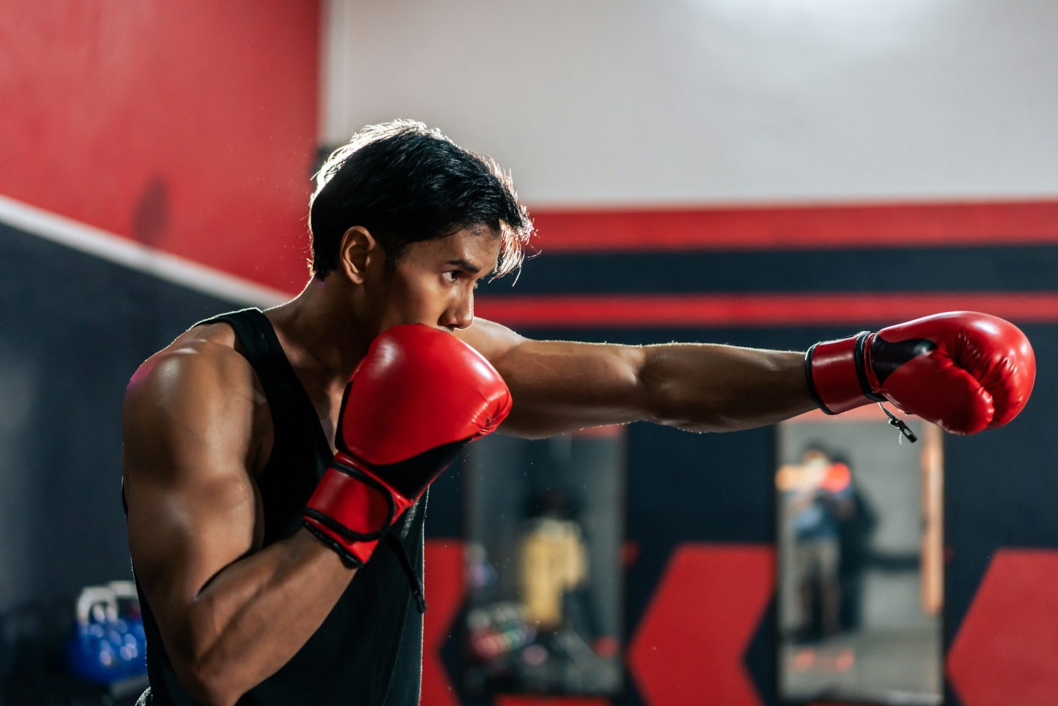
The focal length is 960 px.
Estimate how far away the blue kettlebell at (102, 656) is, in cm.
280.3
